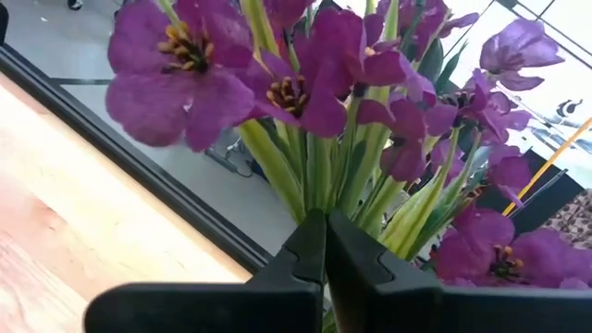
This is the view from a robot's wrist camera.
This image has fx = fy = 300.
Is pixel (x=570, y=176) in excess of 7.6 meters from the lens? no
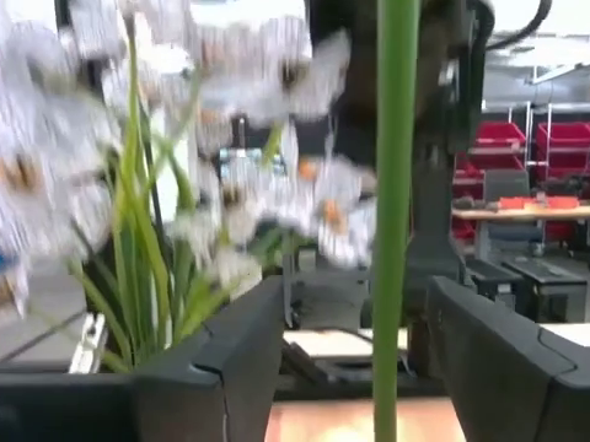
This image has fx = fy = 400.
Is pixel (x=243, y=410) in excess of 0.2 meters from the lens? no
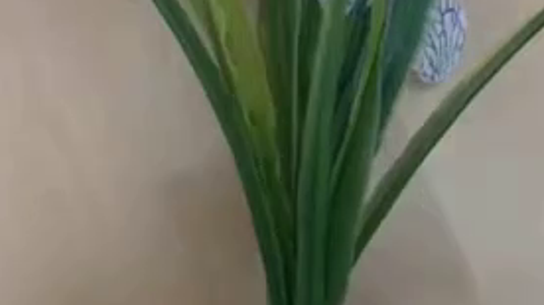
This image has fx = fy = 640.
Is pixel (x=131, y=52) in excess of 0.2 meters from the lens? no
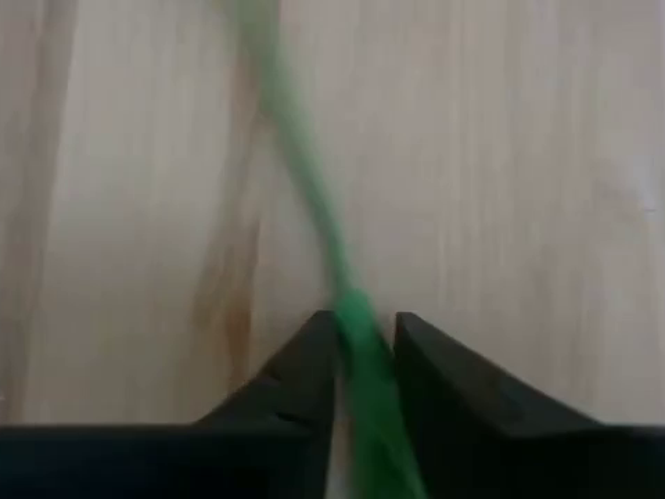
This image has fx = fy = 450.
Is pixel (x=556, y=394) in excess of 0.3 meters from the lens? no
